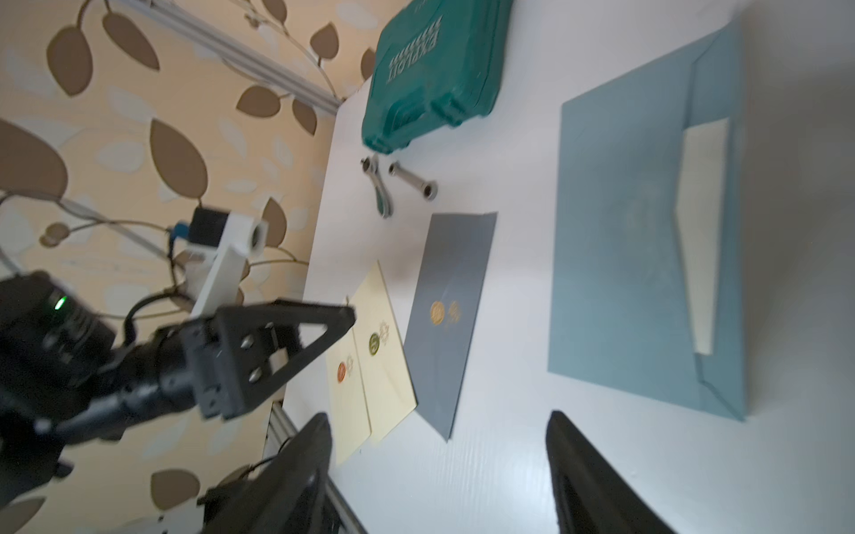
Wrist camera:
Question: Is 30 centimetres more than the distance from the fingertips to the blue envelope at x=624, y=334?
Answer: Yes

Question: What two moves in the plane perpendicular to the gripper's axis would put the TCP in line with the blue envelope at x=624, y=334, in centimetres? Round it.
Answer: Right by 13 centimetres; down by 4 centimetres

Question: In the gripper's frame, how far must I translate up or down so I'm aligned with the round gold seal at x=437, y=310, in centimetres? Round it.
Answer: Down by 11 centimetres

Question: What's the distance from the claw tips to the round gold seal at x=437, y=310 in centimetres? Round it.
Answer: 25 centimetres

